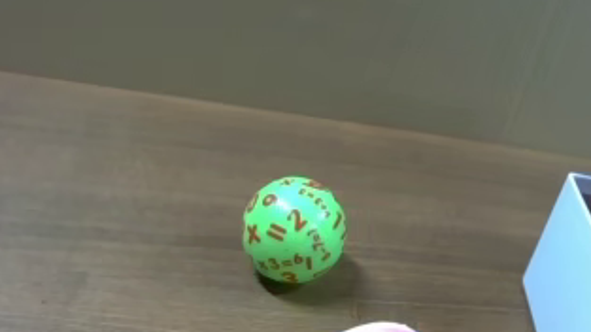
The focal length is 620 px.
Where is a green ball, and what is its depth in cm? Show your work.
Pixel: (293, 231)
Endpoints: (294, 176), (294, 283)
Size in pixels = 283 - 176 = 107 px
Physical size: about 6.5 cm
Distance = focal length * physical size / size in pixels = 620 * 6.5 / 107 = 37.7 cm
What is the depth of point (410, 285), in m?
0.411
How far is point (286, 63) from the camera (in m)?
0.586
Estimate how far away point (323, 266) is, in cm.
36.9
